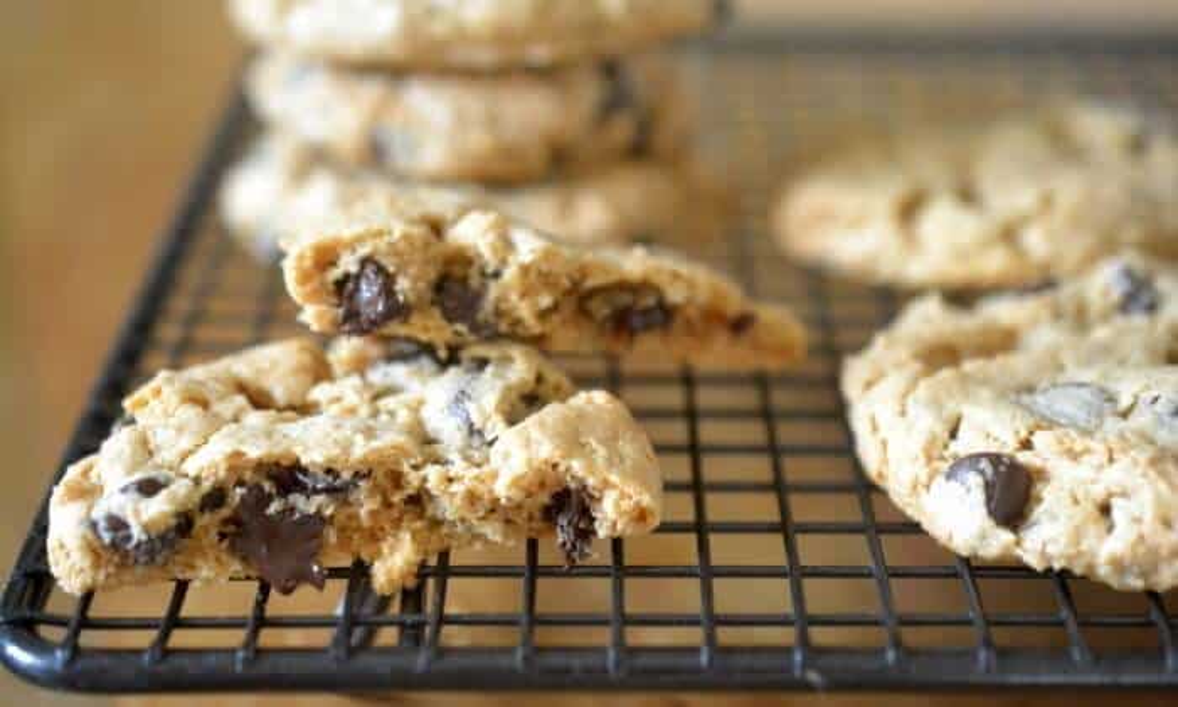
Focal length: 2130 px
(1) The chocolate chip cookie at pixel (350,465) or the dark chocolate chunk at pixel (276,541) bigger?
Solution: the chocolate chip cookie
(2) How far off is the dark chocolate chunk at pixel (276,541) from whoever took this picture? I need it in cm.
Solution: 26.0 cm
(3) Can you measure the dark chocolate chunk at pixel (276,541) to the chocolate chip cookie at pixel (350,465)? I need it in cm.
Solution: 1.3 cm
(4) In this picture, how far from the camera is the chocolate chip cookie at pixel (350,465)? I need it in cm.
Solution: 25.9 cm
